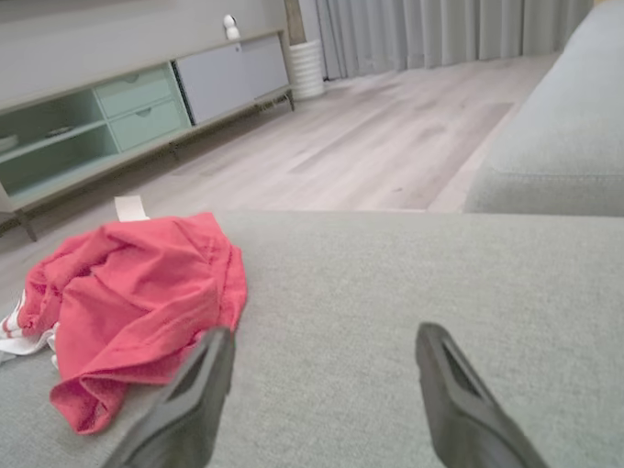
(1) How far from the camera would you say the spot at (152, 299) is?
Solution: 278 millimeters
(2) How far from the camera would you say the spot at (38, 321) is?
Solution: 325 millimeters
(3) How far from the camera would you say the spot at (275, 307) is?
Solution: 304 millimeters
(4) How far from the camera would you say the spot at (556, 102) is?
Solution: 718 millimeters
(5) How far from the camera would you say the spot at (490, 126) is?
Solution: 1971 millimeters
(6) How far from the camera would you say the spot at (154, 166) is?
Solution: 2597 millimeters
